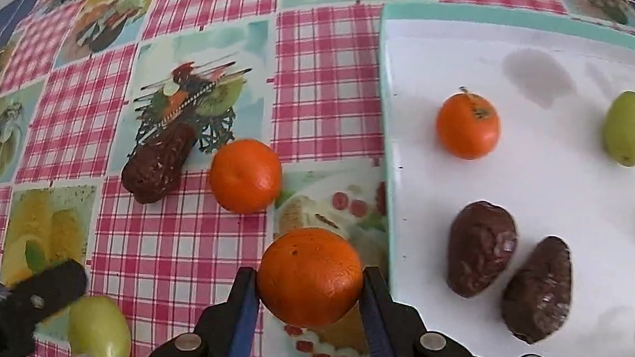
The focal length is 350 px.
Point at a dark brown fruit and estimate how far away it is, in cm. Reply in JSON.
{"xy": [538, 293], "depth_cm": 12.2}
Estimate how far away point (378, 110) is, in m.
0.201
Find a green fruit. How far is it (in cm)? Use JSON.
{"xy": [97, 326], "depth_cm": 14.7}
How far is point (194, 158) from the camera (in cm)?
20.8
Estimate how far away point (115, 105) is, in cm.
23.7
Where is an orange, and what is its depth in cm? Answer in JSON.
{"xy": [308, 275], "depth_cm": 10.0}
